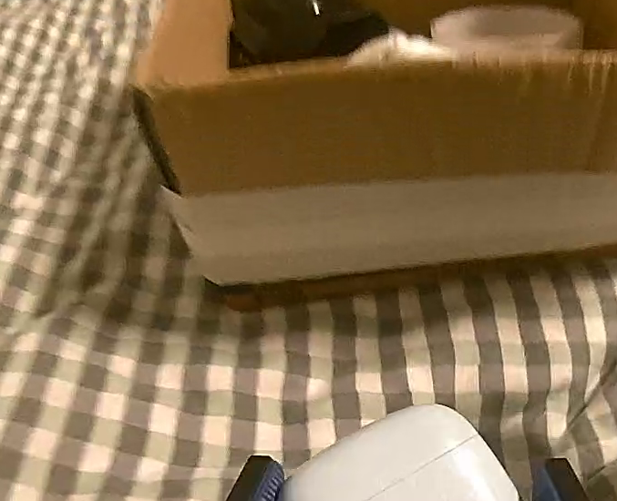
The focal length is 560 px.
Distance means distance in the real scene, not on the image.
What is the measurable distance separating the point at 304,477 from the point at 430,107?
0.334 ft

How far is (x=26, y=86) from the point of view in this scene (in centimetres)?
36.0

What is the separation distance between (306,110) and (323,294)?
92 millimetres

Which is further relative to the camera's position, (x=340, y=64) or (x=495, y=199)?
(x=495, y=199)

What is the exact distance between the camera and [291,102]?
14.8 centimetres

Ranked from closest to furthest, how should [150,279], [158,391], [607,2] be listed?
[158,391] < [150,279] < [607,2]

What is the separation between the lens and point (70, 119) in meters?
0.309

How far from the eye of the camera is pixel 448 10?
1.020 ft

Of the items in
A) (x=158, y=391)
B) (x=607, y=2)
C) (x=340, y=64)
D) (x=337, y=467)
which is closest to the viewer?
(x=337, y=467)

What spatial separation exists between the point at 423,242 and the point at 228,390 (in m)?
0.087

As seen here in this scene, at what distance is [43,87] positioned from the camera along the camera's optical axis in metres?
0.361

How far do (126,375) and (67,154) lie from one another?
0.531 ft

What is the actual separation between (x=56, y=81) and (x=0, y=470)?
0.304m

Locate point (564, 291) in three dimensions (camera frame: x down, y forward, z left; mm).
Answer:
(15, 212, -104)

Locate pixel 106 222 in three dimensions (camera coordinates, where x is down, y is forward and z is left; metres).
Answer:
(-0.015, 0.251, 0.095)

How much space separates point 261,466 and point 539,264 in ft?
0.512

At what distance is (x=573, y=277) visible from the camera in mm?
215

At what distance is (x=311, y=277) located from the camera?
0.217 metres

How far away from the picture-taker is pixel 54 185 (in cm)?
27.6

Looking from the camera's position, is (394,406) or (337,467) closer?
(337,467)

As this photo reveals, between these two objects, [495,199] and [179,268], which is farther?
[179,268]

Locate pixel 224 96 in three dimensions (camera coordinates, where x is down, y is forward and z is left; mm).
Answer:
(-41, 146, 23)

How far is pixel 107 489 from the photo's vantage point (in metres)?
0.150
